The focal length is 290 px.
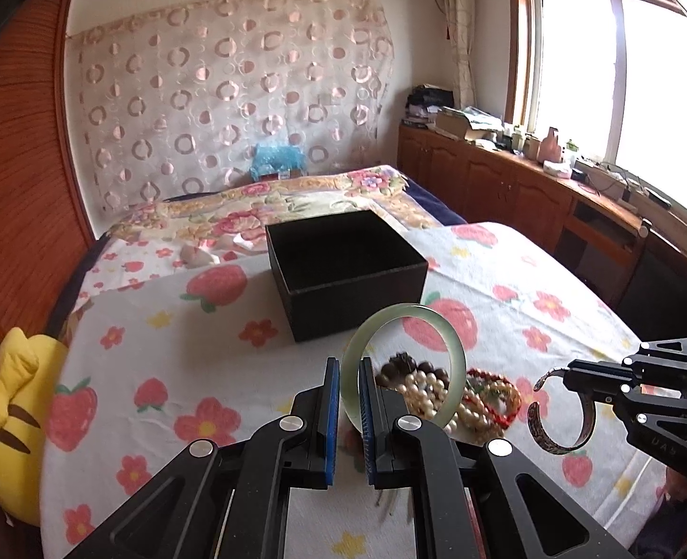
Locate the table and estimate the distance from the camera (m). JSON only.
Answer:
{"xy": [516, 275], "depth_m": 0.336}

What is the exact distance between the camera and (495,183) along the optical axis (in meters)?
1.385

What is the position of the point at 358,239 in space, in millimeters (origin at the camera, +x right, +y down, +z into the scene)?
(17, -48, 347)

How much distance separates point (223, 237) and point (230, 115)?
4.107ft

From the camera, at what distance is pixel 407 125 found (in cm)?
200.1

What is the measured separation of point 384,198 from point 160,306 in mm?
1111

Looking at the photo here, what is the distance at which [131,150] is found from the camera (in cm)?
143.8

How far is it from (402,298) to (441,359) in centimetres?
6.6

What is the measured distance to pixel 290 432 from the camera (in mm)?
73

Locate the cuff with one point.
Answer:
[552, 441]

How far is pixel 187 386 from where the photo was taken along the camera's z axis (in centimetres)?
20.4

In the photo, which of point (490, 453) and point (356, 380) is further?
point (356, 380)

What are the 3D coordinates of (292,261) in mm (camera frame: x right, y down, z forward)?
(-58, -20, 330)

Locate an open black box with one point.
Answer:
(350,275)

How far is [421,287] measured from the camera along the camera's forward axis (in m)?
0.263

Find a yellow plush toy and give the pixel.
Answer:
[13,422]

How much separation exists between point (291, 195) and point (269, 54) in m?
1.161

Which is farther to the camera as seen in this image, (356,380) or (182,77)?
(182,77)

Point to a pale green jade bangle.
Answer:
(454, 351)

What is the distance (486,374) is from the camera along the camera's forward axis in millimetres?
211

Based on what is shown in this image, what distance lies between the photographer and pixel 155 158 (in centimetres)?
155.2

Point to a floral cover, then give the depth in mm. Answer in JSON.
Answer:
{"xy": [255, 209], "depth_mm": 1158}

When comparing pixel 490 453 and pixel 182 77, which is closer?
pixel 490 453
